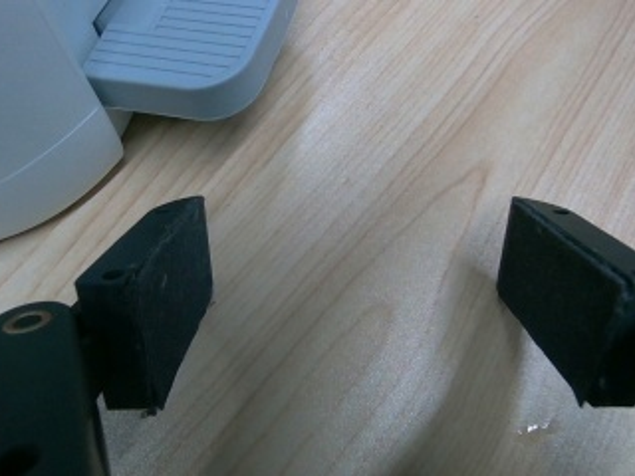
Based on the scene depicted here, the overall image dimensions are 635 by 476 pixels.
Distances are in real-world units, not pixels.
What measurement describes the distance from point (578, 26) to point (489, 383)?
12.6 cm

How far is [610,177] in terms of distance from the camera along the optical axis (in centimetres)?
11.7

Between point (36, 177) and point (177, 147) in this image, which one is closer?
point (36, 177)

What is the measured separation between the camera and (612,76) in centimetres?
13.3

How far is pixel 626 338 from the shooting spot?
60 mm

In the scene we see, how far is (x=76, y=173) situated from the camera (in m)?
0.103

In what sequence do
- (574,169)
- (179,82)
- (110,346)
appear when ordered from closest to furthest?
1. (110,346)
2. (179,82)
3. (574,169)

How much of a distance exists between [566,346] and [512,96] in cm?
8.7

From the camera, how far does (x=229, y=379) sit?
0.314 feet

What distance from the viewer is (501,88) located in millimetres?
131

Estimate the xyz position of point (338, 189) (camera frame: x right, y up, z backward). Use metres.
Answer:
(0.006, 0.013, -0.116)

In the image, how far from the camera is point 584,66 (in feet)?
0.443

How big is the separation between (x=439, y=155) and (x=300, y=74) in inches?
1.97

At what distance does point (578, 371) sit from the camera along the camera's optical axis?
6.8cm

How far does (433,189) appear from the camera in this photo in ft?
0.381

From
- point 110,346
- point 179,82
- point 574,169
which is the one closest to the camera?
point 110,346

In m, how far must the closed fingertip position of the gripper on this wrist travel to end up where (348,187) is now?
0.013

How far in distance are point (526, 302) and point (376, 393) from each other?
3.7cm

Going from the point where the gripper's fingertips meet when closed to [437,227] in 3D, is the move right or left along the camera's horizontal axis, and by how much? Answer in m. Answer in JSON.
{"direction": "right", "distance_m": 0.024}

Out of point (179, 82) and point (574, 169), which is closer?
point (179, 82)

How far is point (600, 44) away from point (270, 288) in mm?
134

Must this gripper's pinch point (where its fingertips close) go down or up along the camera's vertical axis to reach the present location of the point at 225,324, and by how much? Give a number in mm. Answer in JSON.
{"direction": "down", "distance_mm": 25}

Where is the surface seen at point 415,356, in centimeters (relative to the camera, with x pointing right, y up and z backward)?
(2.2, -2.7, -9.7)

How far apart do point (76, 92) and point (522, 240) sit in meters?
0.095

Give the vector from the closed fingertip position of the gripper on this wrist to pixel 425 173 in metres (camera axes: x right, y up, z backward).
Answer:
(0.023, 0.013, -0.011)

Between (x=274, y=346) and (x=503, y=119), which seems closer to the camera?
(x=274, y=346)

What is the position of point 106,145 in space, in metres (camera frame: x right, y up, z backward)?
(-0.052, 0.023, -0.106)
